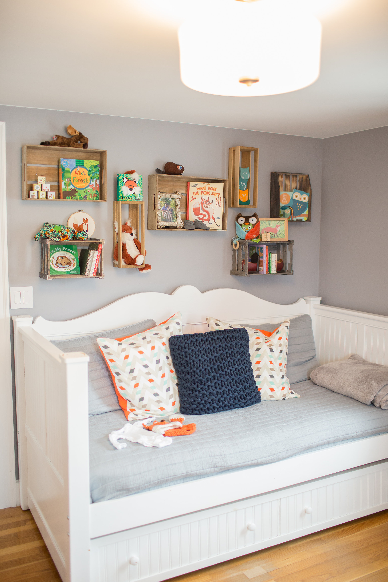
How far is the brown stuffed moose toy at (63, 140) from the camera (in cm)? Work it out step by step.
Edge pixels: (41, 142), (88, 146)
Physical span ~ 25.1 cm
Apparent span = sqrt((88 - 41)**2 + (146 - 142)**2) = 47 px
Focal length ~ 470 px
Distance from the camera = focal length * physical span / apparent span = 470 * 25.1 / 47 = 251.0 cm
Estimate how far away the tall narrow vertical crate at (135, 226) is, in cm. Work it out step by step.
Edge pixels: (128, 200), (129, 267)
Physical span ~ 38.9 cm
Apparent span = sqrt((129 - 128)**2 + (267 - 200)**2) = 67 px
Distance from the camera = focal length * physical span / apparent span = 470 * 38.9 / 67 = 272.9 cm
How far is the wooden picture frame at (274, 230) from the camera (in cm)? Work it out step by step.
Edge pixels: (259, 229), (287, 229)
Physical span ~ 18.8 cm
Apparent span = 287 - 259 = 28 px
Distance from the camera = focal length * physical span / apparent span = 470 * 18.8 / 28 = 315.6 cm
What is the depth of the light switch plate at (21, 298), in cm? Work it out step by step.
Edge pixels: (10, 297), (32, 297)
Physical span ~ 12.2 cm
Apparent span = 32 - 10 = 22 px
Distance from the camera = focal length * physical span / apparent span = 470 * 12.2 / 22 = 260.6 cm
